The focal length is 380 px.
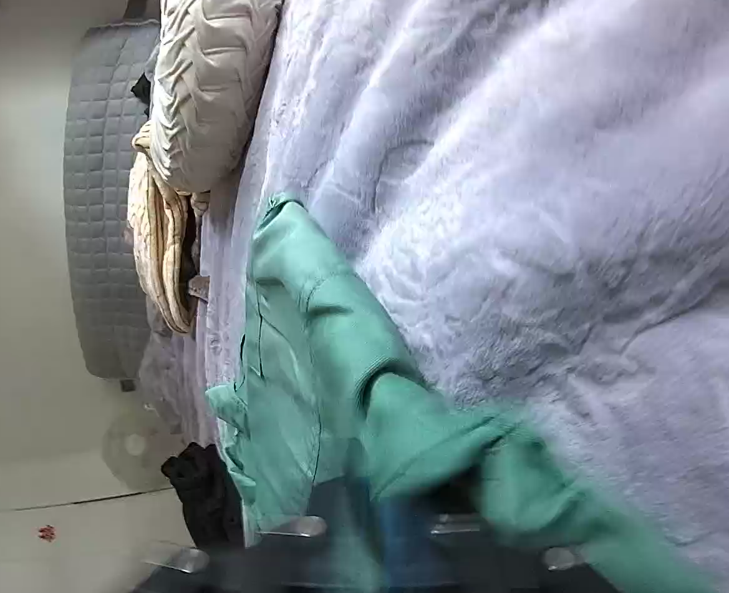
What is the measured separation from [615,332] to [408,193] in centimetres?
8.8

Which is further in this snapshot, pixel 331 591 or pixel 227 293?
pixel 227 293

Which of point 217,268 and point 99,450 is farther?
point 99,450

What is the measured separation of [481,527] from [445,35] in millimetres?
150

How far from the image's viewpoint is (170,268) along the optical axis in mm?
584

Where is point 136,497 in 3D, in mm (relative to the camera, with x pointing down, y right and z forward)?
(1095, -1341, 1703)

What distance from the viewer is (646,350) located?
0.225ft

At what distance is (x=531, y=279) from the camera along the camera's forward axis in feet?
0.297

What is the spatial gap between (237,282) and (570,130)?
342mm

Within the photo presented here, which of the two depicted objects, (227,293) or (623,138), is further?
(227,293)

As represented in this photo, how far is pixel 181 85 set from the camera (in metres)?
0.302

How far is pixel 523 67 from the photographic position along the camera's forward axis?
0.088m

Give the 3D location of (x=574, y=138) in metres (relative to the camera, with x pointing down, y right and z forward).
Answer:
(-0.040, 0.049, 0.077)

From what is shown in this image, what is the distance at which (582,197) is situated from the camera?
7.7 centimetres

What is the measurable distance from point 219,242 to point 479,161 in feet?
1.283

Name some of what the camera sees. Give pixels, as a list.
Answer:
- green jacket [305,365]
- grey quilted headboard [105,209]

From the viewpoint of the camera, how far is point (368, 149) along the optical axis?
153mm

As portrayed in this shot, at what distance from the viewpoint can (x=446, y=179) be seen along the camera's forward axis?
12.0 centimetres
